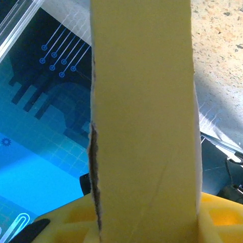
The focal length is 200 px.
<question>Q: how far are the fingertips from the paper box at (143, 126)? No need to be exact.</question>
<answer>5 centimetres</answer>
